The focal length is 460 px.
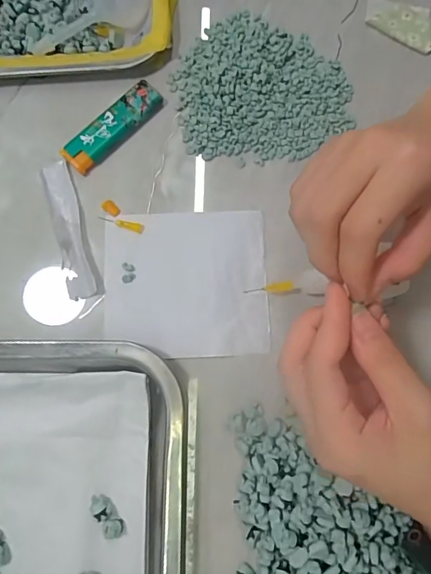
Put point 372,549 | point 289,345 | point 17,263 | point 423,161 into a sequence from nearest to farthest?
point 423,161 → point 289,345 → point 372,549 → point 17,263

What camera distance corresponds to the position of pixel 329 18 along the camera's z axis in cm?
33.9

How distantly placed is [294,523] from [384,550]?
51 millimetres

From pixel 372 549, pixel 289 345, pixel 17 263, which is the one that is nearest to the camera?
pixel 289 345

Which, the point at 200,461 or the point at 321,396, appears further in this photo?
the point at 200,461

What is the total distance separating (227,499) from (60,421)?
0.371ft

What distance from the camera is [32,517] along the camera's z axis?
0.965 ft

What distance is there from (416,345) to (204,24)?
0.28 meters

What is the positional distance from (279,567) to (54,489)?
14.1 cm

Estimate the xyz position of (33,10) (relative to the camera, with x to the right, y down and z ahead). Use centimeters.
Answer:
(-13.9, -21.0, 33.2)

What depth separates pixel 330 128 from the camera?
0.32 m

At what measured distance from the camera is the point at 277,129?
0.32 metres

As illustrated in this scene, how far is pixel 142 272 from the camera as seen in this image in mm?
312

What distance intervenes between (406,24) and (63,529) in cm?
42.2

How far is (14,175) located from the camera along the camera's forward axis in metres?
0.32

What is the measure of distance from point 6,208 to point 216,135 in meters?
0.16

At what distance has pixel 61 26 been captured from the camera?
32.2 cm

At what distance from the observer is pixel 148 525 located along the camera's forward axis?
29.2 centimetres

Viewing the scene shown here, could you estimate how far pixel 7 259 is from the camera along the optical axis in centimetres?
31.2

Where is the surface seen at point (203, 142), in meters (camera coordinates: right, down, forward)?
(-0.009, -0.103, 0.318)

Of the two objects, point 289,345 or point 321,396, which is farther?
point 289,345

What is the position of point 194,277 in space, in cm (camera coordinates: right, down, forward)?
(-1.5, -0.7, 31.1)

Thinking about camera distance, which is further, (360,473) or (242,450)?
(242,450)
